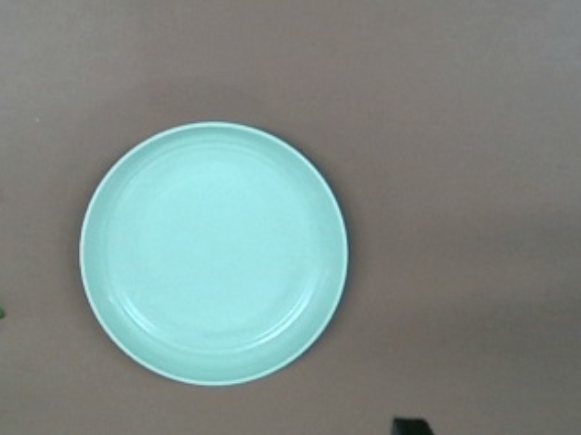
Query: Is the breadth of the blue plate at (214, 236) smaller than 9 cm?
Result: No
